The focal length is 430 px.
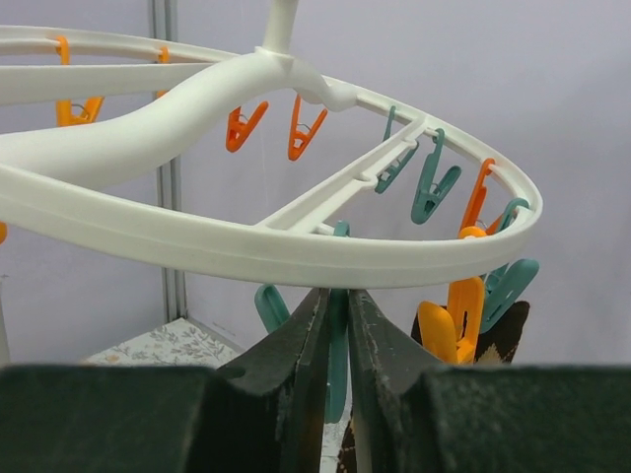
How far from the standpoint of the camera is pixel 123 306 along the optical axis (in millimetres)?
781

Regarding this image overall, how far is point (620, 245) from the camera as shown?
37.7cm

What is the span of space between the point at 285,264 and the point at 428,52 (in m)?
0.409

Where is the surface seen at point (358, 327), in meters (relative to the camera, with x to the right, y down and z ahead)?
(0.011, 0.022, 0.103)

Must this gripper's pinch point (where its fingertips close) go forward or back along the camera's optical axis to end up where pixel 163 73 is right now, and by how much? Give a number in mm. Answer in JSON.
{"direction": "forward", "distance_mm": 122}

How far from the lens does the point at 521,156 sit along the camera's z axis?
41.4cm

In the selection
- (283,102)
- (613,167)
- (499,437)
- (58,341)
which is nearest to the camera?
(499,437)

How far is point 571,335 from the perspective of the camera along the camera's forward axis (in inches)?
16.55

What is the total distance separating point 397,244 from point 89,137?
0.372 ft

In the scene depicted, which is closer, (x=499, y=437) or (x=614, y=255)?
(x=499, y=437)

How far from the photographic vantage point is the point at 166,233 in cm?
11.3

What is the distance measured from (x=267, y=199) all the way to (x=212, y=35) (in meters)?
0.255

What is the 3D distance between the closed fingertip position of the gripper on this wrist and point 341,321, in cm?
1.4

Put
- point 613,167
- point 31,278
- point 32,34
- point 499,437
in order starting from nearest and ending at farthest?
point 499,437
point 32,34
point 613,167
point 31,278

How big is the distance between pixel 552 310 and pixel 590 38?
260 millimetres

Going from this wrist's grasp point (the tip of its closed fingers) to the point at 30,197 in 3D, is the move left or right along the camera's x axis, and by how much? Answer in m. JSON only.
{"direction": "left", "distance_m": 0.081}

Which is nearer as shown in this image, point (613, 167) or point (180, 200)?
point (613, 167)

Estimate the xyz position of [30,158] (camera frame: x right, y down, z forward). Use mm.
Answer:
(-86, -24, 133)

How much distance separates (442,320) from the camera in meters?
0.171

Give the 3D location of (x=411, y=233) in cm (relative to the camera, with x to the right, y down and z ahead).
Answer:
(11.8, -0.4, 51.6)

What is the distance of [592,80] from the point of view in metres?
0.364

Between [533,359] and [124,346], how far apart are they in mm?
633

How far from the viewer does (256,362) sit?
0.081 metres

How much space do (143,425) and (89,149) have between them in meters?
0.143

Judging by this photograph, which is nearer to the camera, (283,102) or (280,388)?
(280,388)

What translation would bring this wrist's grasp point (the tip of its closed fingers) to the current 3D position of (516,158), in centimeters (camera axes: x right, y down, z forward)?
(19.4, -9.9, 26.9)

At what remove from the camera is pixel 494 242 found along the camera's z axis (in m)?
0.156
